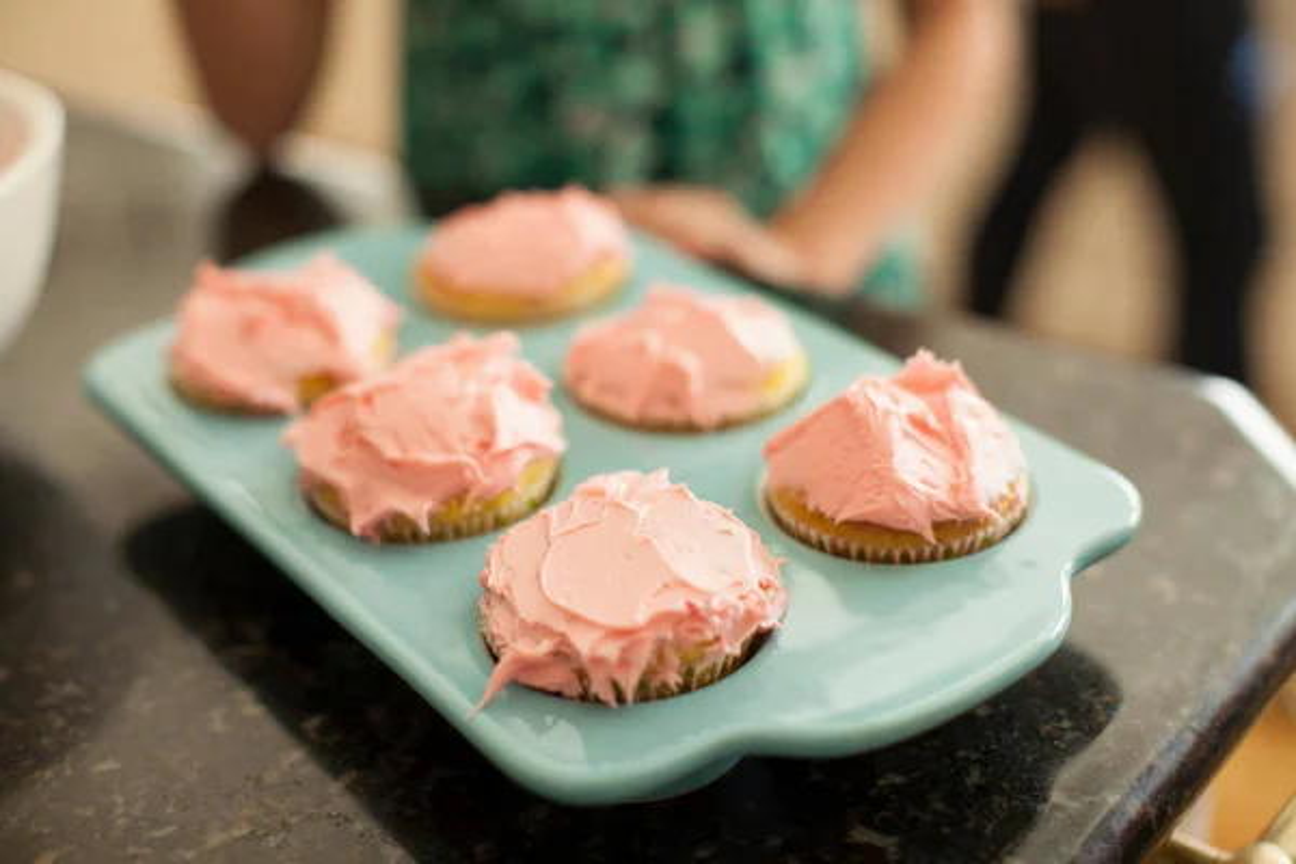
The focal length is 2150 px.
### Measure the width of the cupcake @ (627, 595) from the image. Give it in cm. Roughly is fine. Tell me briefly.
Roughly 8 cm.

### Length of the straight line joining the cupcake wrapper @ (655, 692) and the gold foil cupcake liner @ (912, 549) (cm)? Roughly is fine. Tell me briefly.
Around 9 cm.

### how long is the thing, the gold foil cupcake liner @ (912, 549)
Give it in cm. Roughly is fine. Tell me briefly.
6 cm end to end.

